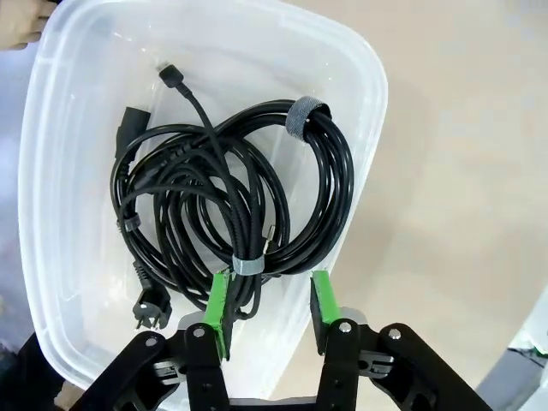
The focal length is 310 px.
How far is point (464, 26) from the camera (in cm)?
21.5
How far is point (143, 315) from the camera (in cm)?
26.2
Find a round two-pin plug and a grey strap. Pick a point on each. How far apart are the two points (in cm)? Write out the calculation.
Round two-pin plug: at (149, 308), depth: about 26.2 cm
Grey strap: at (295, 121), depth: about 15.1 cm
Offset across the image: about 18.4 cm
Depth offset = 26.2 - 15.1 = 11.1 cm
Distance = sqrt(offset across the image^2 + depth offset^2) = sqrt(18.4^2 + 11.1^2) = 21.5 cm
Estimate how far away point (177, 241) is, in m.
0.253
